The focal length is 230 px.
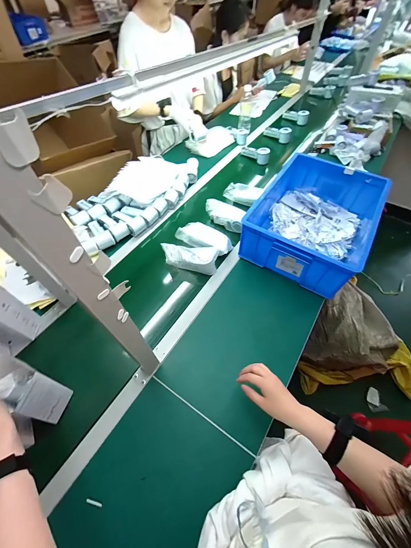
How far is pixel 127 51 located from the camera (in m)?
0.915

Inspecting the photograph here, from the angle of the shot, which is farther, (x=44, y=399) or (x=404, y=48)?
(x=404, y=48)

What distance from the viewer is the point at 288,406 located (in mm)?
418

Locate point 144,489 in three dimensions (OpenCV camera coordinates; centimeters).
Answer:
(-12.7, 44.7, 48.4)

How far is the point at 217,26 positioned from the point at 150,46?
71.8 cm

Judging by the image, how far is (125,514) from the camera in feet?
1.499

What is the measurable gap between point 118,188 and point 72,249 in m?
0.765

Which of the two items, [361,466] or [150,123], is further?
[150,123]

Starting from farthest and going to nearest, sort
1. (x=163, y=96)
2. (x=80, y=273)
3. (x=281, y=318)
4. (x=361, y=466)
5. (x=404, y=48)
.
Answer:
(x=404, y=48) → (x=163, y=96) → (x=281, y=318) → (x=361, y=466) → (x=80, y=273)

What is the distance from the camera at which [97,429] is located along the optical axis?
0.536 meters

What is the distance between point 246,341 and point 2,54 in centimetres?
190.3

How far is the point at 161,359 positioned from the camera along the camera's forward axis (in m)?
0.621

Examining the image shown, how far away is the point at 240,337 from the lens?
31.51 inches

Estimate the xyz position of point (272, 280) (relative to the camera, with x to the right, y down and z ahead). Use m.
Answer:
(0.228, 0.022, 0.792)

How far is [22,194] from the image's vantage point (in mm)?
178

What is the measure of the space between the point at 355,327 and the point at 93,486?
1090 millimetres

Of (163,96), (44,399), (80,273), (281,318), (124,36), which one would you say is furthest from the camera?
(163,96)

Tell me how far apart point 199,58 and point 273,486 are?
102.7cm

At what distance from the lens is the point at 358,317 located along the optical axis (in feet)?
3.569

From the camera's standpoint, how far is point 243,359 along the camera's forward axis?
2.578 ft

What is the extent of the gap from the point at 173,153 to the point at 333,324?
1.228 meters

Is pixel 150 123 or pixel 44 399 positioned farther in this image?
pixel 150 123

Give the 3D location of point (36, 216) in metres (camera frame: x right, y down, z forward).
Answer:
(-0.140, -0.047, 0.192)
